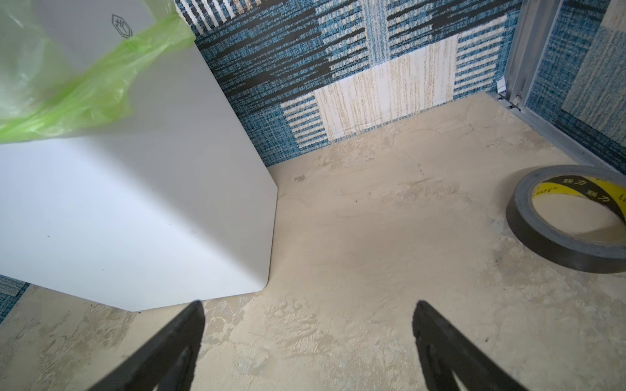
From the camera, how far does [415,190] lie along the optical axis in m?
0.33

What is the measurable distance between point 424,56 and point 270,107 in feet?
0.95

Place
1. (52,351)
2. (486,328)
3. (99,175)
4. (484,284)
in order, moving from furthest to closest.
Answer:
1. (52,351)
2. (484,284)
3. (486,328)
4. (99,175)

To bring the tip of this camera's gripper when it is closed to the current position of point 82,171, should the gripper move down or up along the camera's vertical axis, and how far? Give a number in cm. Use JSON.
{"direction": "up", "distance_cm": 6.3}

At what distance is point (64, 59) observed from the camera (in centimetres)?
13.0

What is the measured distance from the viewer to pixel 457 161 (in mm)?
337

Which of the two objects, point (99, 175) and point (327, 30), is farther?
point (327, 30)

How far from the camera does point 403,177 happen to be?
13.90 inches

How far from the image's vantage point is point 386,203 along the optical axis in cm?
33.5

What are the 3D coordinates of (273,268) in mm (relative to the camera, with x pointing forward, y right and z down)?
(333, -55, 106)

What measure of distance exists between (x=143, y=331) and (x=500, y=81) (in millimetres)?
734

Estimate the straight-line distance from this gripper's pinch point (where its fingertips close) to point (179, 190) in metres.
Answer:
0.16

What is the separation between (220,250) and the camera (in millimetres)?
238

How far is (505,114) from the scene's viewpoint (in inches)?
14.16

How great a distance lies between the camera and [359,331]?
0.25m

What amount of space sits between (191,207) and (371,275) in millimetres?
219

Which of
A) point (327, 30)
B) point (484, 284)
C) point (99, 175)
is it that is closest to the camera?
point (99, 175)

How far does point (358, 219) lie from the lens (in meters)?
0.33

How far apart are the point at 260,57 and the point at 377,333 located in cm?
41.8

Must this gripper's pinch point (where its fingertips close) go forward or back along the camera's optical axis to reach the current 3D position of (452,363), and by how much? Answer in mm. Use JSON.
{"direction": "back", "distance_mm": 24}

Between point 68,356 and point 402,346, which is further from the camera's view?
point 68,356

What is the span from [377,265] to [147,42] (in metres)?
0.32

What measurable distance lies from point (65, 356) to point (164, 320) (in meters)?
0.20

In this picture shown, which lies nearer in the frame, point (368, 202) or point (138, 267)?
point (138, 267)

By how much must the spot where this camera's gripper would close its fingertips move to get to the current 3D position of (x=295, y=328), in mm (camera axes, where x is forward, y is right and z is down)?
(177, -16, 105)

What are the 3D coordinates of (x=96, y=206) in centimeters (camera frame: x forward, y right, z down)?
(16.7, -16.1, 0.9)

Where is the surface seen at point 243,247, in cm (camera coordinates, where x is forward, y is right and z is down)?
(27.6, -8.3, 6.4)
